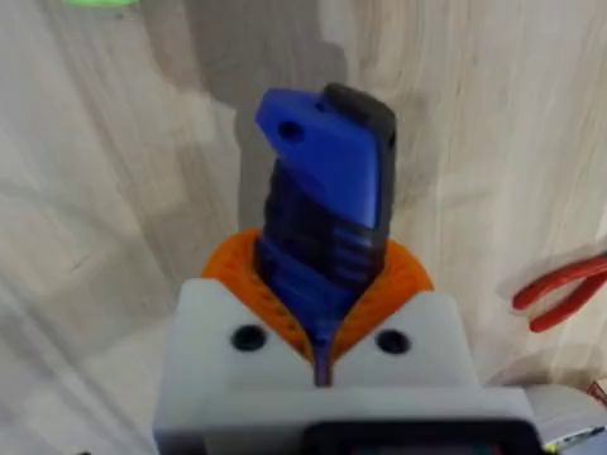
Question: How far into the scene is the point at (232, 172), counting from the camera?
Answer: Around 26.4 centimetres.

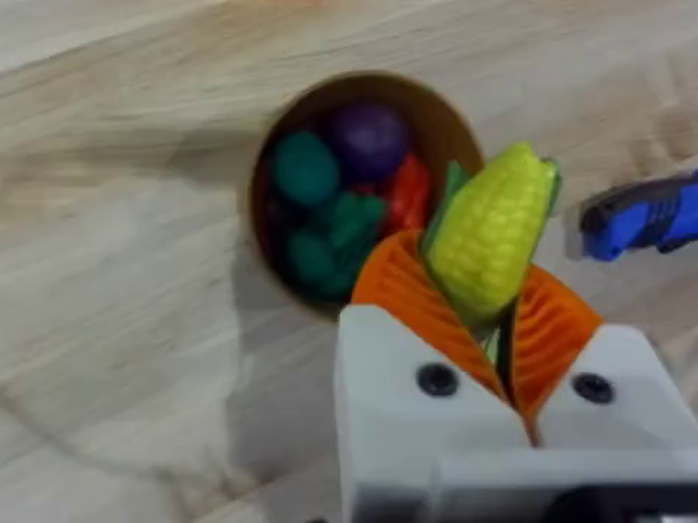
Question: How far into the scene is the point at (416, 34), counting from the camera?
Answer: Around 42.2 centimetres.

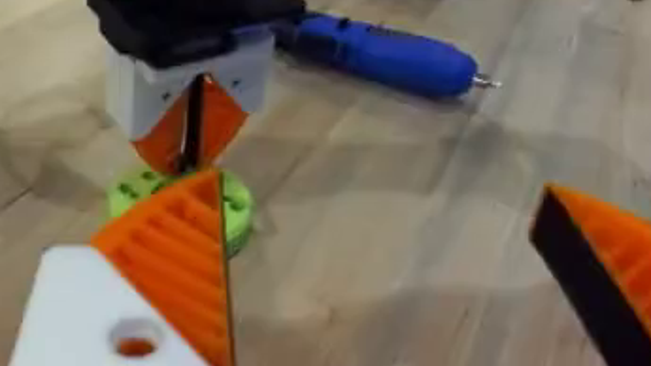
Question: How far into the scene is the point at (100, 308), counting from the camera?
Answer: Around 13.5 centimetres.

